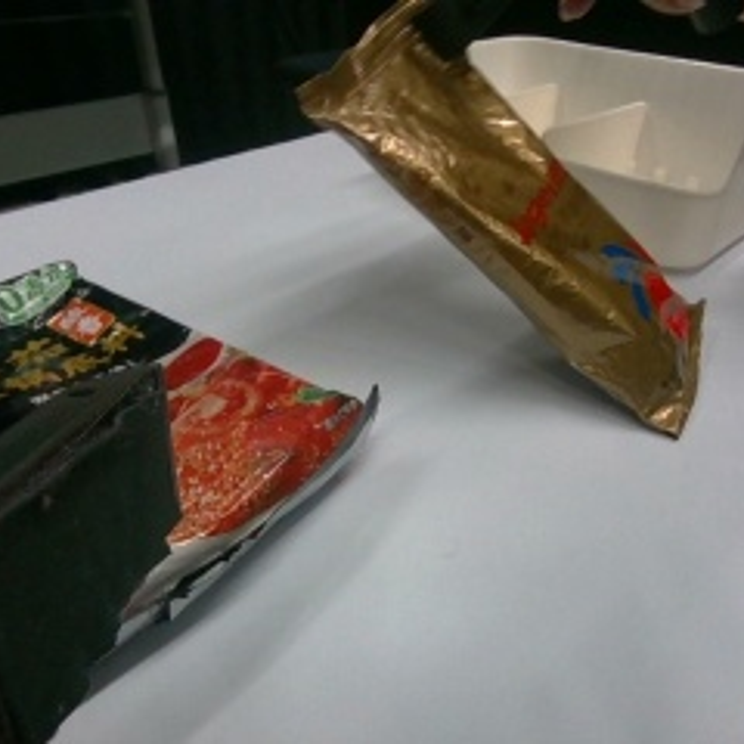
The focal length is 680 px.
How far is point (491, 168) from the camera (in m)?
0.263
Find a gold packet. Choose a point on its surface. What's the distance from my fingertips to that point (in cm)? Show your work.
Where the fingertips would meet: at (491, 417), depth ≈ 11.4 cm
Gold packet: at (407, 100), depth ≈ 26.0 cm
Forward = object depth - fingertip depth = 26.0 - 11.4 = 14.6 cm
Right of the fingertips ≈ -2.0 cm
Down from the fingertips ≈ -11.3 cm
Total distance = √(forward² + right² + down²) = √(14.6² + (-2.0)² + (-11.3)²) = 18.6 cm
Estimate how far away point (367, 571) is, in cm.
21.2
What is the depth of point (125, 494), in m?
0.074
